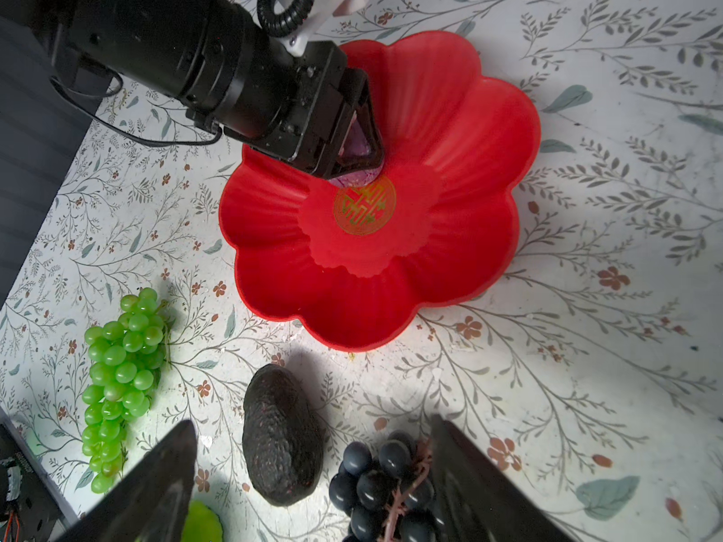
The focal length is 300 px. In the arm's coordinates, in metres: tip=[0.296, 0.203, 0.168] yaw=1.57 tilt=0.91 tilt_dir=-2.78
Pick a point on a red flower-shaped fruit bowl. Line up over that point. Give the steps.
Red flower-shaped fruit bowl: at (348, 256)
Where the gripper would land: (399, 407)
Offset right in the picture: about -0.033 m
Offset up in the picture: about 0.117 m
Picture right, in the arm's axes = (cos(yaw), sin(yaw)) = (cos(1.57), sin(1.57)) = (0.001, 1.000)
Picture up, in the arm's axes = (-sin(yaw), cos(yaw)) = (-1.000, 0.001)
Move = offset right * picture right + offset up * picture up = -0.033 * (0.001, 1.000) + 0.117 * (-1.000, 0.001) = (-0.117, -0.033) m
New position = tip + move = (0.296, 0.203) + (-0.117, -0.033) = (0.179, 0.170) m
Distance to move = sqrt((-0.117)^2 + (-0.033)^2) = 0.122 m
Lined up before the move (within 0.02 m)? 0.122 >= 0.02, so no
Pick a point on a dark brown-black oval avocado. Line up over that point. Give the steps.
Dark brown-black oval avocado: at (282, 437)
Where the gripper would land: (399, 407)
Offset right in the picture: about -0.072 m
Offset up in the picture: about -0.016 m
Picture right, in the arm's axes = (cos(yaw), sin(yaw)) = (cos(1.57), sin(1.57)) = (0.001, 1.000)
Picture up, in the arm's axes = (-sin(yaw), cos(yaw)) = (-1.000, 0.001)
Move = offset right * picture right + offset up * picture up = -0.072 * (0.001, 1.000) + (-0.016) * (-1.000, 0.001) = (0.016, -0.072) m
New position = tip + move = (0.296, 0.203) + (0.016, -0.072) = (0.312, 0.131) m
Distance to move = sqrt(0.016^2 + (-0.072)^2) = 0.074 m
Lined up before the move (within 0.02 m)? 0.074 >= 0.02, so no
